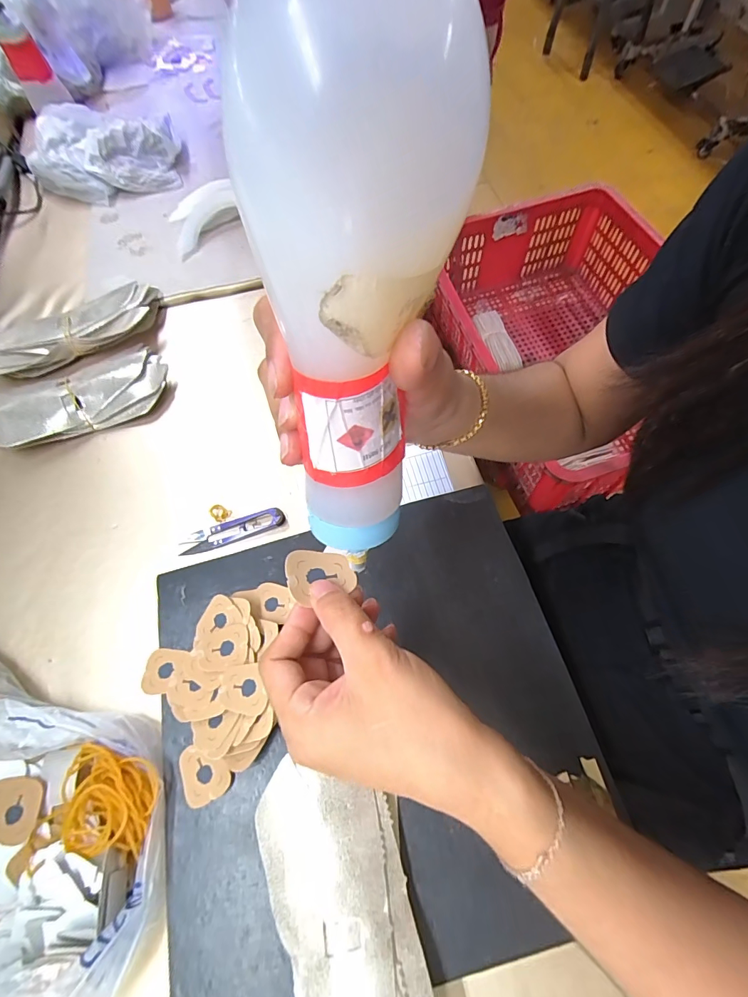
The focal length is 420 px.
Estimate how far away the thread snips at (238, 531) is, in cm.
40.2
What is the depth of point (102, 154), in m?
0.588
